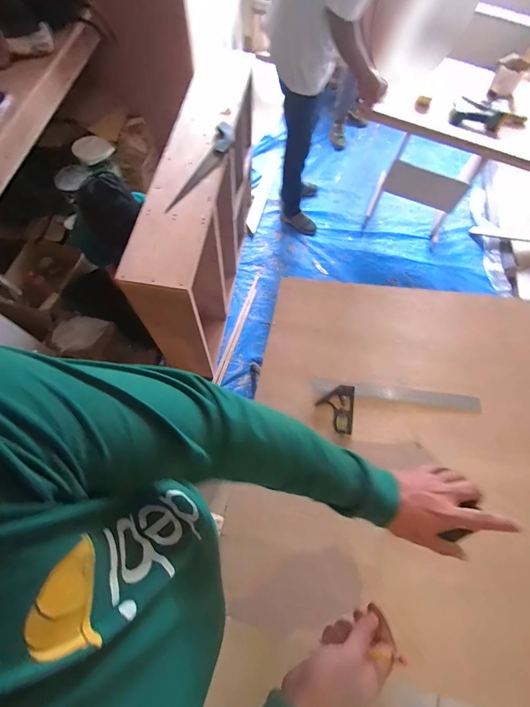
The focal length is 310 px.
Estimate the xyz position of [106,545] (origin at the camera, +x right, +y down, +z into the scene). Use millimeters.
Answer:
(-115, 140, 224)

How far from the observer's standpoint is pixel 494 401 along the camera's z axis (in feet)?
1.820

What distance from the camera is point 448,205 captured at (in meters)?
1.710

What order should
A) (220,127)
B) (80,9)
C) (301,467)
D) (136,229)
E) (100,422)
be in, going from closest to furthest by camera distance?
(100,422), (301,467), (136,229), (220,127), (80,9)

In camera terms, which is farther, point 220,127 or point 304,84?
point 304,84

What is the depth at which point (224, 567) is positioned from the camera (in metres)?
0.516

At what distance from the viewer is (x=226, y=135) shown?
1019 mm

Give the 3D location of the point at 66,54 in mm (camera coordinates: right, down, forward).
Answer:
(-720, -1082, 1116)

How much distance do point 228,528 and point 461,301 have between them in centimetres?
62.5

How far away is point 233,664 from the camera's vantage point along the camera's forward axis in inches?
17.53

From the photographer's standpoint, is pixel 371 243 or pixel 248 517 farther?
pixel 371 243

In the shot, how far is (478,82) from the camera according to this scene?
141.6cm

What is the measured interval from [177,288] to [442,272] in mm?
1648

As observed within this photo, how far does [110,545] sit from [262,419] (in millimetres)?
170

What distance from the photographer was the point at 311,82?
3.934ft

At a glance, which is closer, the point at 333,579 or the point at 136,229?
the point at 333,579

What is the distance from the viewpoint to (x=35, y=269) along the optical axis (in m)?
1.492

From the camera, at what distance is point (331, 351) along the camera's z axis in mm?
633

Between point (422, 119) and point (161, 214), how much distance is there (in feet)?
4.179

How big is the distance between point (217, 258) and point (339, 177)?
1290 millimetres

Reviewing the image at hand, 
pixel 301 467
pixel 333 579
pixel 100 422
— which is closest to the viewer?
pixel 100 422

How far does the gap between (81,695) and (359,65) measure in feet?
5.953

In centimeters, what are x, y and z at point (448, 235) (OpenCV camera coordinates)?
(118.0, -75.3, 197.3)
